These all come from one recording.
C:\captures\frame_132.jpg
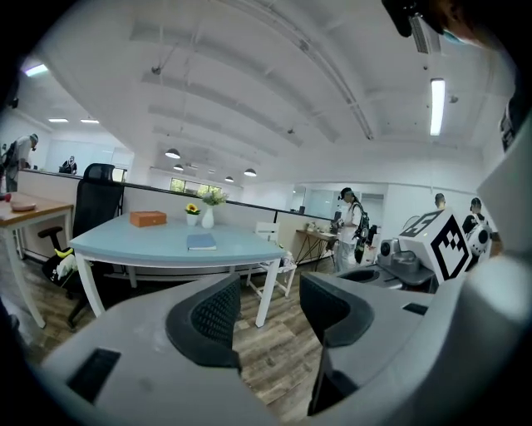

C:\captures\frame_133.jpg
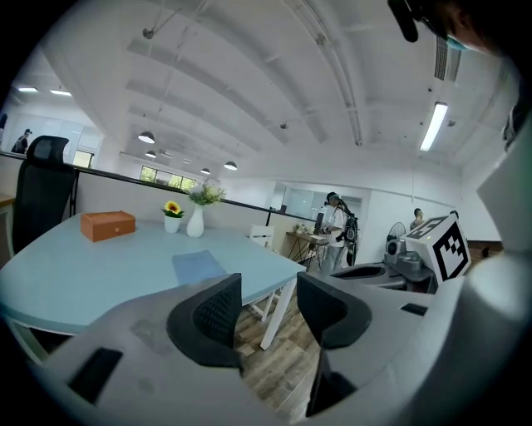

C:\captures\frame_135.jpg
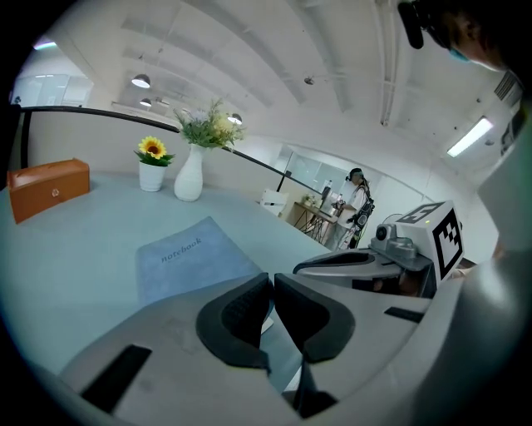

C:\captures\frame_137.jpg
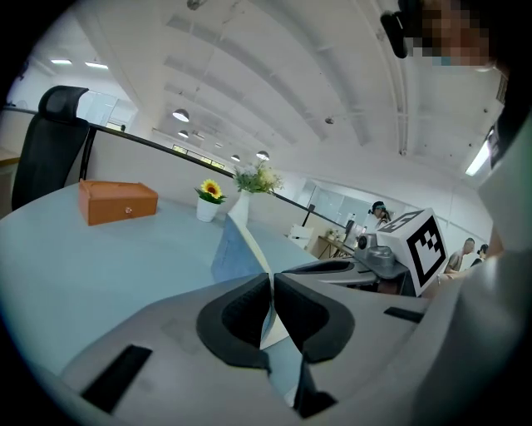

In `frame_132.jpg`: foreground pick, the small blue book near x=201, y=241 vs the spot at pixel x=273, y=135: The small blue book near x=201, y=241
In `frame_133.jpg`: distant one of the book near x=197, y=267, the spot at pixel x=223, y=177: The spot at pixel x=223, y=177
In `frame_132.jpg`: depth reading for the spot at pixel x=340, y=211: 11.3 feet
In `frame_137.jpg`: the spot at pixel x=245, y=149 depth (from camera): 19.0 feet
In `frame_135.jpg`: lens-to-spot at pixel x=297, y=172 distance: 15.3 feet
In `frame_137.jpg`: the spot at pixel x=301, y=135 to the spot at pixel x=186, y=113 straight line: 12.7 feet
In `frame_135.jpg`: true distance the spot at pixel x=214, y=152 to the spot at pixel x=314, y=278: 2.6 feet
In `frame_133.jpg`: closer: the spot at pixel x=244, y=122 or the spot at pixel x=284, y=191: The spot at pixel x=244, y=122
